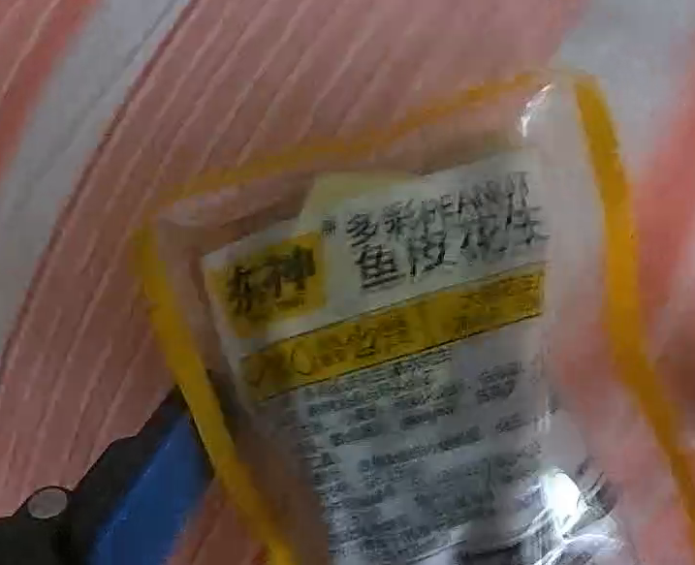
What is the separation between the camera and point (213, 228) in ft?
0.35

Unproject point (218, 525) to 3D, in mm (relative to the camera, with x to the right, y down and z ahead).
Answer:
(-27, 47, 109)

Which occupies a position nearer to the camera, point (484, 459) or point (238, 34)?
point (484, 459)

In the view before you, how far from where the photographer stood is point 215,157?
111mm

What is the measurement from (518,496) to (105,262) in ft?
0.29

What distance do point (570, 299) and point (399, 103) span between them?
1.82 inches

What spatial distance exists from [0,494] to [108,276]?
0.207ft

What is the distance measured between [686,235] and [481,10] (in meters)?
0.06

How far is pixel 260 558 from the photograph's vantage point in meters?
0.11

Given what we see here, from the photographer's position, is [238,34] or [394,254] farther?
[238,34]

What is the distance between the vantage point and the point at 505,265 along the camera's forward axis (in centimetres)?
8.2

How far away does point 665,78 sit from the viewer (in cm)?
9.6

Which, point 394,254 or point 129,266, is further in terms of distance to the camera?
point 129,266

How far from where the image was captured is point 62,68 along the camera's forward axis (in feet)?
0.40

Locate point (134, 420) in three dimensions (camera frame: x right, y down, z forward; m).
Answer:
(-0.043, 0.028, 0.112)

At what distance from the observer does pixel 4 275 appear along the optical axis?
12.1 cm

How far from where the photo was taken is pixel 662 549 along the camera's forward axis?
0.10 m

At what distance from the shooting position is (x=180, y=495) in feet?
0.31

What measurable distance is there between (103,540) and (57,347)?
0.188ft

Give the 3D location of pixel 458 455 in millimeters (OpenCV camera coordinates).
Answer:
(17, 27, 91)
